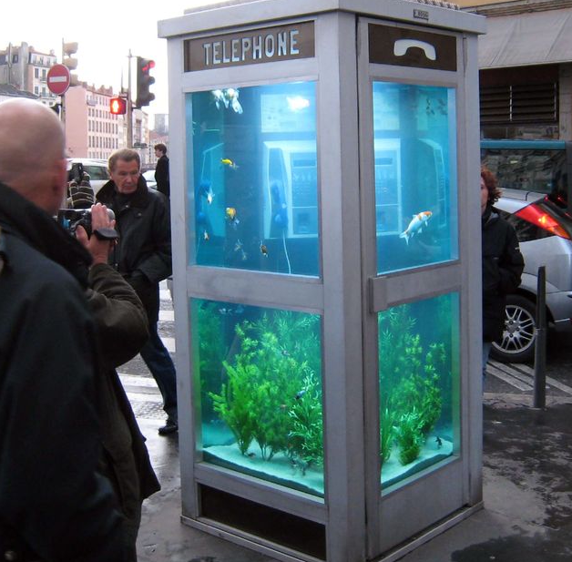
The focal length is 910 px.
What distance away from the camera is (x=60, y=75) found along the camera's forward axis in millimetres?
17965

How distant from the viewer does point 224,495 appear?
4.35 m

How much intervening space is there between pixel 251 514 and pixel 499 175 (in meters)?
7.66

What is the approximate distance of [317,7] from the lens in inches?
142

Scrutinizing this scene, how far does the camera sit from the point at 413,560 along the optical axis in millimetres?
4074

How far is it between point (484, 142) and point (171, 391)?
20.4 ft

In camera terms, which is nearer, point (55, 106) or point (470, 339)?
point (470, 339)

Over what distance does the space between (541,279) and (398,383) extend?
110 inches

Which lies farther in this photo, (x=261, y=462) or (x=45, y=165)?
(x=261, y=462)

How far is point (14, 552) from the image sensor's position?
1.89 meters

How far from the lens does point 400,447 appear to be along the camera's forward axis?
167 inches

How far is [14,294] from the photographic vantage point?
5.94ft

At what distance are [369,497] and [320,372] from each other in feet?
1.87

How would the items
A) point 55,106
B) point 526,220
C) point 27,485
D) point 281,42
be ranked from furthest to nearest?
point 55,106
point 526,220
point 281,42
point 27,485

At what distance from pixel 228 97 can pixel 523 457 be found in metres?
2.93

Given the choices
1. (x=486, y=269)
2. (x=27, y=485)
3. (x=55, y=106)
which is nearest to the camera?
(x=27, y=485)

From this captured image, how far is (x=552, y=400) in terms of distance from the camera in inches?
274

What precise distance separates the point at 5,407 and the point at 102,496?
279mm

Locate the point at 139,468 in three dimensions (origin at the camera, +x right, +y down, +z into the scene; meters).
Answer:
(-0.42, 0.54, 2.64)

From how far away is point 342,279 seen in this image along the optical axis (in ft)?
12.1

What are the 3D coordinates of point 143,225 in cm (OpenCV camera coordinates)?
(-92, -36, 585)

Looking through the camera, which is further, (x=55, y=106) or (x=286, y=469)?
(x=55, y=106)

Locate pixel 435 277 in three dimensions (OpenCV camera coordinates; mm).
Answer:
(696, -17, 4227)
